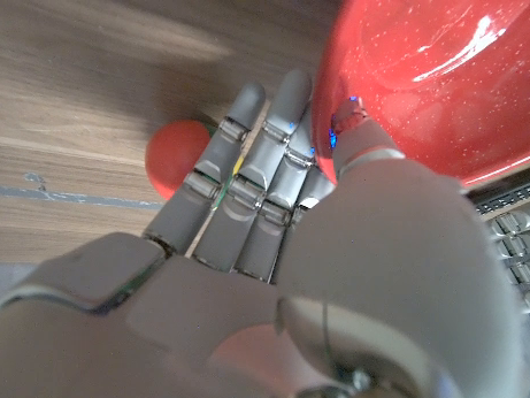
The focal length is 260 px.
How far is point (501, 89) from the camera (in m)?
0.13
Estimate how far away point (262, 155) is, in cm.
11.0
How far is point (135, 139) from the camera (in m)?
0.19
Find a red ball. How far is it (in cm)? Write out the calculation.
Location: (177, 144)
Endpoints: (150, 182), (195, 121)
Apparent span = √((195 - 150)² + (182 - 121)²) = 76 px
Real span ≈ 4.5 cm
Distance from the camera = focal length · real span / apparent span = 260 · 4.5 / 76 = 15.4 cm
